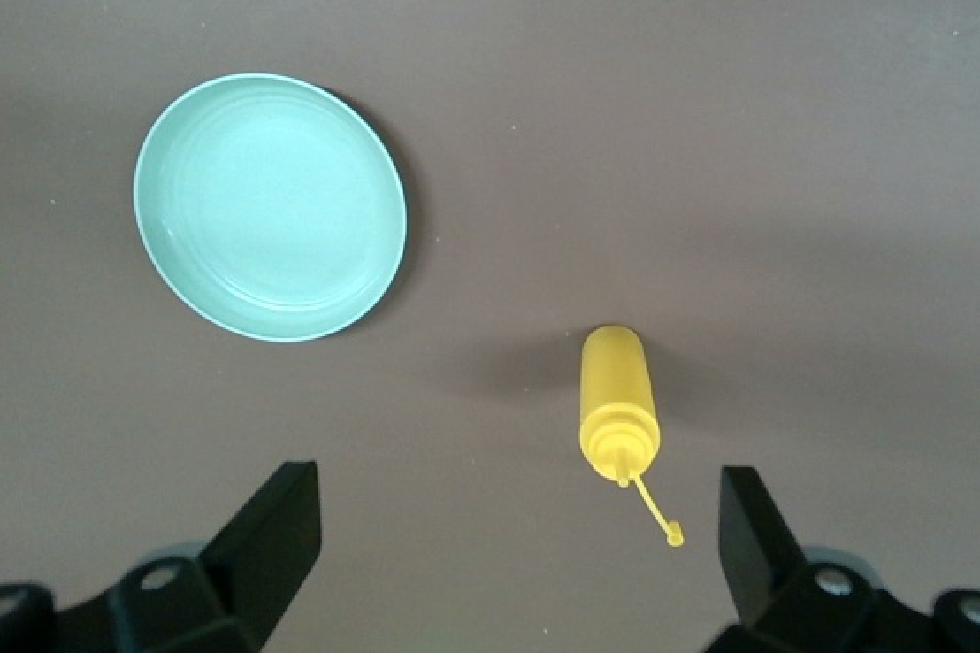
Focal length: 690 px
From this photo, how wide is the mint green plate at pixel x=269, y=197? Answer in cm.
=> 19.7
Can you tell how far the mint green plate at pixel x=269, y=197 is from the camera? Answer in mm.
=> 509
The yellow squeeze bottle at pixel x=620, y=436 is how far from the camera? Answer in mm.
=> 390
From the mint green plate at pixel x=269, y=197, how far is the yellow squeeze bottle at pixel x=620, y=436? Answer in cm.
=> 31.4
